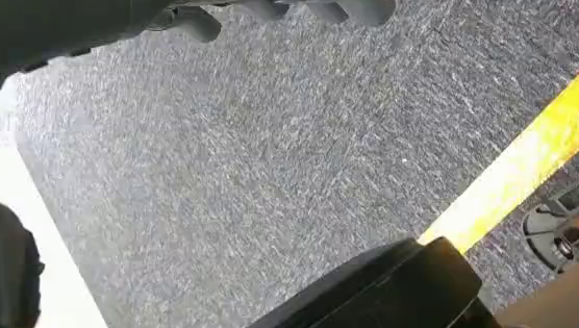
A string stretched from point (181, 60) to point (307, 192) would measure 17.7 in.
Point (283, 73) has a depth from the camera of 31.9 in.
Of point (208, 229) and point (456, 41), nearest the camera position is point (456, 41).
